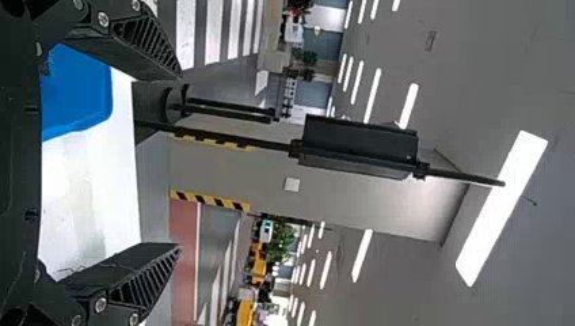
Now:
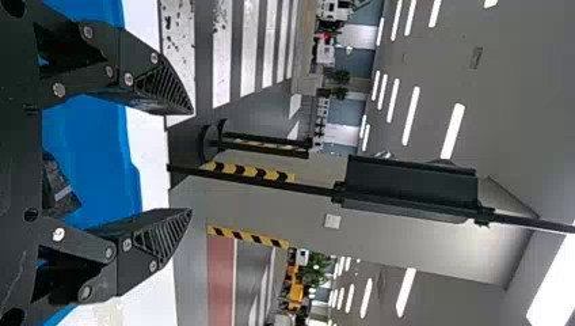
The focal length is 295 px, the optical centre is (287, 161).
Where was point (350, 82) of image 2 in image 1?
[317, 64]
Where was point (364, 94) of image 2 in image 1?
[331, 77]
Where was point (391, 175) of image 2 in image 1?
[343, 134]
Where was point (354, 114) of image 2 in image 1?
[321, 97]
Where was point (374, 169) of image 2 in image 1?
[330, 128]
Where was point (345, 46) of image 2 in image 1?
[313, 26]
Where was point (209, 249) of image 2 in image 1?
[172, 214]
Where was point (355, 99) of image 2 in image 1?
[323, 82]
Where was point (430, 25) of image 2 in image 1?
[393, 9]
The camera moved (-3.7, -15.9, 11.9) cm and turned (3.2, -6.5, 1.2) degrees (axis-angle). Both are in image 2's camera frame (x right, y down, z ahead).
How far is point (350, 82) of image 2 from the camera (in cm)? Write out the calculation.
Same point in image 1: (317, 64)
Lens distortion: small
Corrected for the turn = (317, 64) rotated by (-3.2, 6.5, -1.2) degrees = (349, 79)
Shift in y = 79 − 82 = -3 px, too small to triangulate
Estimated depth ≈ 1347.0 cm
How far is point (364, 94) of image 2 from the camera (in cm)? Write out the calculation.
Same point in image 1: (331, 77)
Lens distortion: small
Corrected for the turn = (331, 77) rotated by (-3.2, 6.5, -1.2) degrees = (363, 92)
Shift in y = 92 − 94 = -2 px, too small to triangulate
Estimated depth ≈ 1340.5 cm
